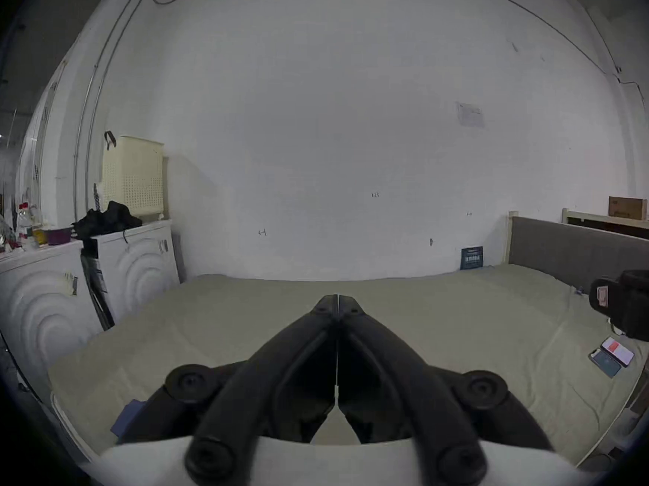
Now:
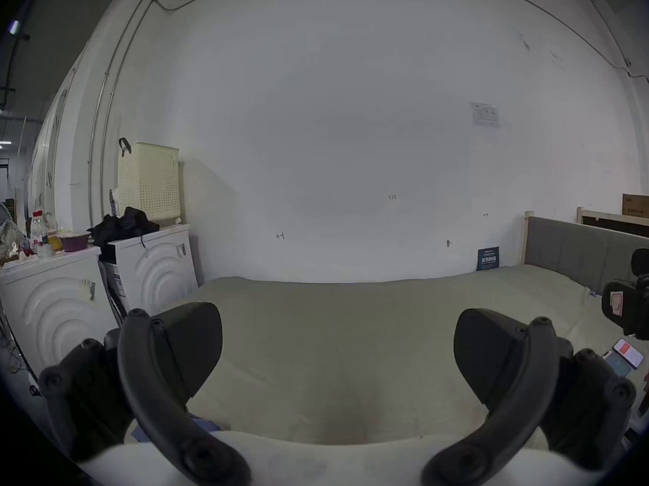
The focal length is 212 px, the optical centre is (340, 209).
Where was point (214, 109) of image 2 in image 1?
[200, 104]
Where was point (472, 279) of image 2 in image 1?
[456, 278]
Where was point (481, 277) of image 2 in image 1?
[465, 276]
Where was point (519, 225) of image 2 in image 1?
[503, 225]
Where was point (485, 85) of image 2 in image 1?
[471, 86]
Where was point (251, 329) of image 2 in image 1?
[230, 326]
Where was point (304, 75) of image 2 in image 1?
[290, 72]
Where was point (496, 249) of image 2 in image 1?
[480, 248]
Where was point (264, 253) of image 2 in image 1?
[246, 250]
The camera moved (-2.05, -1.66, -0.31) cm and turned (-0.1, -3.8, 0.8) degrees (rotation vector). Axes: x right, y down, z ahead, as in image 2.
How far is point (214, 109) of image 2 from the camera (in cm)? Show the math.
Same point in image 1: (200, 104)
Lens distortion: too large to triangulate
Depth by eye: about 115.9 cm
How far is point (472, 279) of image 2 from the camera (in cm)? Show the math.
Same point in image 1: (456, 278)
Lens distortion: too large to triangulate
Depth by eye: about 100.1 cm
